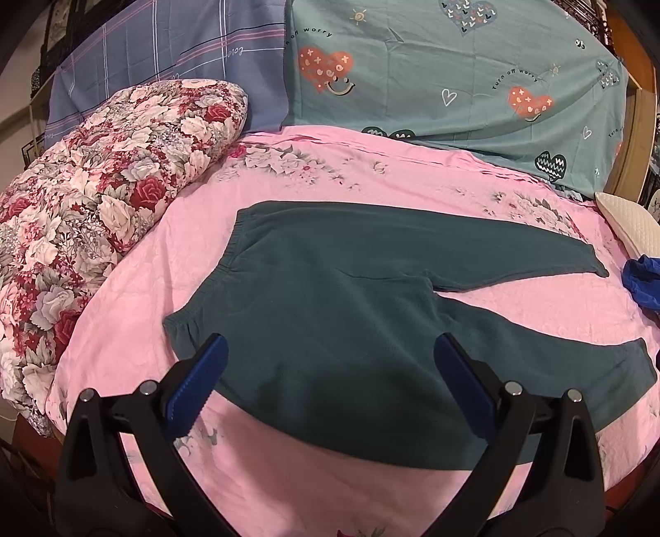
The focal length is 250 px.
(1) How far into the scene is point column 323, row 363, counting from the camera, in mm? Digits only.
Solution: 191
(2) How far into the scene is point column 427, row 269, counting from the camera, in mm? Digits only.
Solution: 275
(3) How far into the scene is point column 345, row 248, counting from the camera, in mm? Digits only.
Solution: 293
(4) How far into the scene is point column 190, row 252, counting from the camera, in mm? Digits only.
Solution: 296
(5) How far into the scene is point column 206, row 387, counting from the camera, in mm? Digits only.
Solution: 82
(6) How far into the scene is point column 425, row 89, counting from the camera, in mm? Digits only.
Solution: 512
